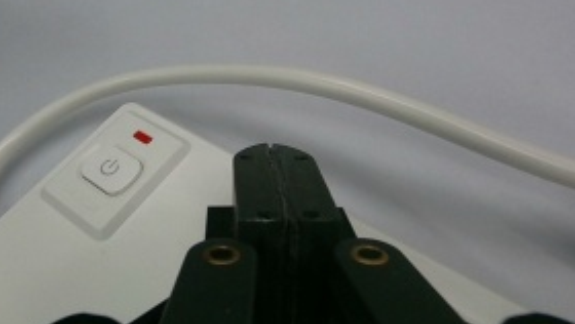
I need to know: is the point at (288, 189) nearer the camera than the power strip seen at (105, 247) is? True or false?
true

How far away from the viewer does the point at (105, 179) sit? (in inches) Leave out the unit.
4.8

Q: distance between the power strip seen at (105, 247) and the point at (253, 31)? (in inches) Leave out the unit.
4.8

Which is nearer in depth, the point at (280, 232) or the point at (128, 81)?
point at (280, 232)

